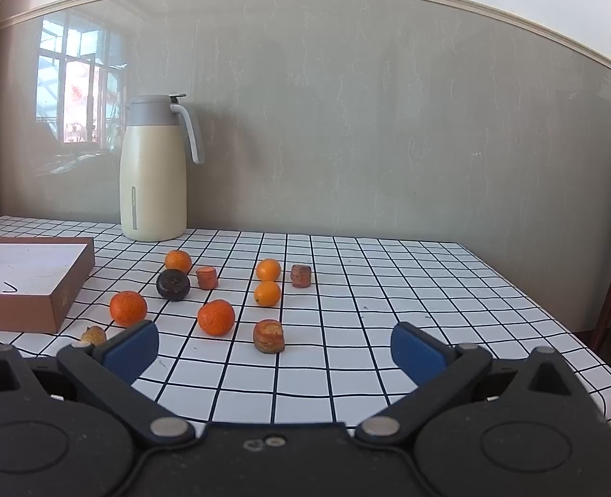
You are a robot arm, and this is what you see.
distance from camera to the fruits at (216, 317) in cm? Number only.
34.8
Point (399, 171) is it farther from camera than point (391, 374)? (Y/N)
Y.
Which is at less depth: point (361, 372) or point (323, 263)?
point (361, 372)
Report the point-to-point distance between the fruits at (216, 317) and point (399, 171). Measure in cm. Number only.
53.3
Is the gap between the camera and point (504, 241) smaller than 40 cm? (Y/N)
N.
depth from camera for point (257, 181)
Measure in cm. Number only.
73.3
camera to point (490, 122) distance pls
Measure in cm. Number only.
70.0
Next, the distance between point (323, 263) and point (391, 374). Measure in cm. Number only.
29.8
